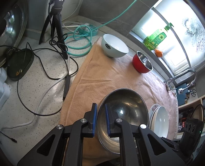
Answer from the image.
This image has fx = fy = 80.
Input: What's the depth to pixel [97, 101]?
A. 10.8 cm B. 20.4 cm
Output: B.
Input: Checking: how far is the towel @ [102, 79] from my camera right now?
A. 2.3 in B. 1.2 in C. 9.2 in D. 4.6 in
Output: C.
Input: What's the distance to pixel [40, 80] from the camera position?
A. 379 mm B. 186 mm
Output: B.
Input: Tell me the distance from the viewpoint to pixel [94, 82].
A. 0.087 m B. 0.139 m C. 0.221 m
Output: C.
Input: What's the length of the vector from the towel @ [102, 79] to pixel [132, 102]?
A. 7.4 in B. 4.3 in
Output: B.
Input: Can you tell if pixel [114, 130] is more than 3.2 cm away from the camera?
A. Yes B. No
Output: A.
